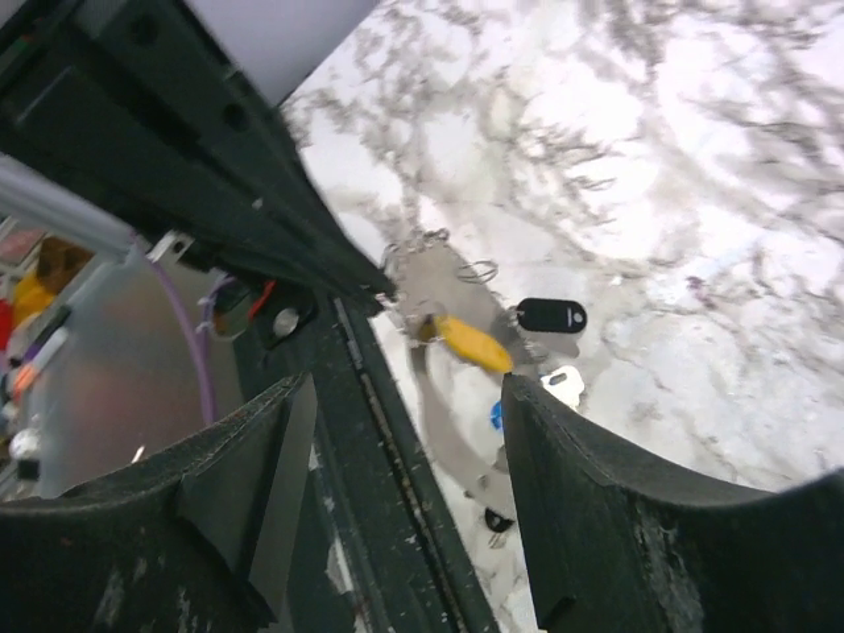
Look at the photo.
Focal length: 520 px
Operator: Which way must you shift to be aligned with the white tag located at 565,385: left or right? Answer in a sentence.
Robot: To bring the tool in line with the white tag located at 565,385, nudge it right.
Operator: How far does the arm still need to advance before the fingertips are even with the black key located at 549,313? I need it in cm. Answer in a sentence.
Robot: Counting only the direction the gripper points, the black key located at 549,313 is ahead of the jaw tips by 14.8 cm.
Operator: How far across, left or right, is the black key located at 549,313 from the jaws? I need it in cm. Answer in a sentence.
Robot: Measured sideways from the fingers, the position of the black key located at 549,313 is 9.0 cm right.
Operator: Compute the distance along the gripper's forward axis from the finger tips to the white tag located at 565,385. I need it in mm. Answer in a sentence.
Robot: Projected onto the approach axis, the distance from the fingertips to the white tag located at 565,385 comes to 99 mm.
